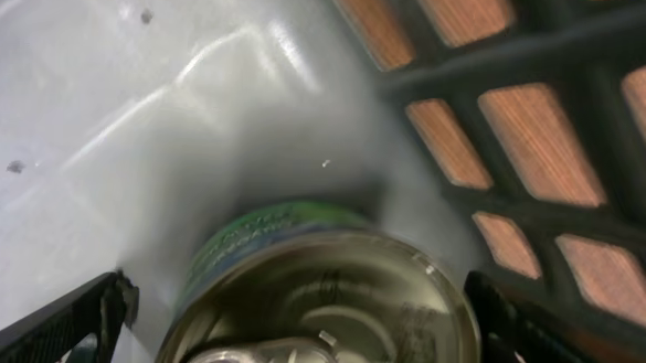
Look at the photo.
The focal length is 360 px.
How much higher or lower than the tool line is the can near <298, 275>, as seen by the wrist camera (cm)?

Estimate: 2.0 cm up.

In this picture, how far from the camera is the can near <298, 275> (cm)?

Its depth is about 7.3 cm.

